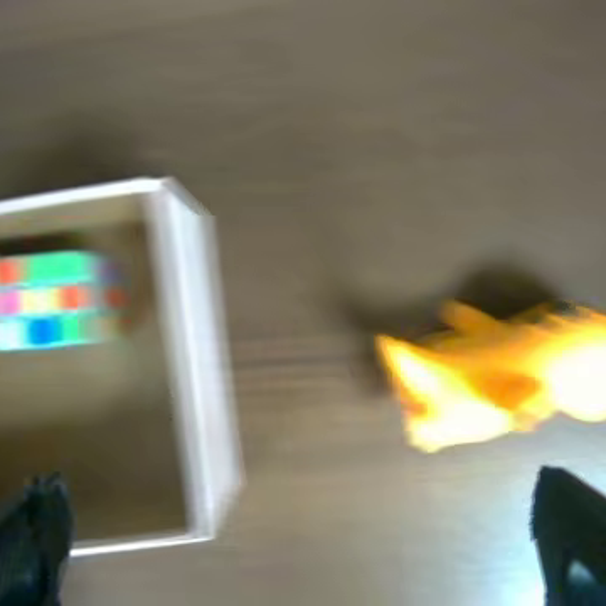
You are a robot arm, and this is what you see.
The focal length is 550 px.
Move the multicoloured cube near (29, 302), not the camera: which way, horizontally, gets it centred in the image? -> right
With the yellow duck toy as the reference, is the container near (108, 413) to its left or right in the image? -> left
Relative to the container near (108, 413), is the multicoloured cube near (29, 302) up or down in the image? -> up
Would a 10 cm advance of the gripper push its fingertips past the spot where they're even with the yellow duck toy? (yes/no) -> no
